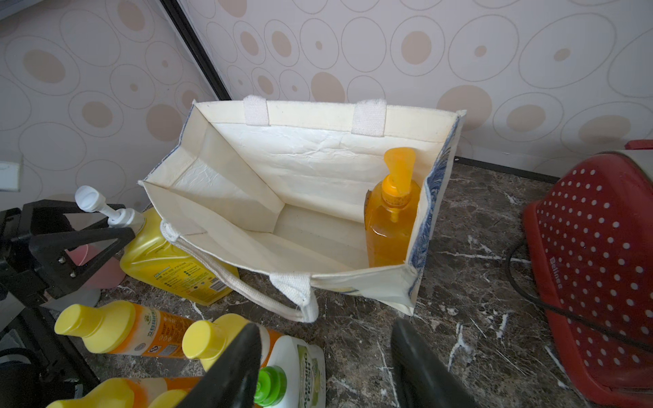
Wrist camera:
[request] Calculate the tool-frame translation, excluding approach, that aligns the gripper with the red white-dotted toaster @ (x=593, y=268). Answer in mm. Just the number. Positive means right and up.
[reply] [323, -101]
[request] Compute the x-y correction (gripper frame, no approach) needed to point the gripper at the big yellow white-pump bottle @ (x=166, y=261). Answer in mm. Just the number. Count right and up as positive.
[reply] [-235, -132]
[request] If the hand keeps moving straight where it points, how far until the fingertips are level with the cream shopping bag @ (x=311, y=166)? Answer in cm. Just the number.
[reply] 28.8
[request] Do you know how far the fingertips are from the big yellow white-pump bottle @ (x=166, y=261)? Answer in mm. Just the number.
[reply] 334
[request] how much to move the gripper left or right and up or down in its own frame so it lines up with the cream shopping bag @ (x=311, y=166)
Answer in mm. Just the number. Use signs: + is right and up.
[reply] [-26, -27]
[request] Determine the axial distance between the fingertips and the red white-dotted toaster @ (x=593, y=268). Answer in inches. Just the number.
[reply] 6.0
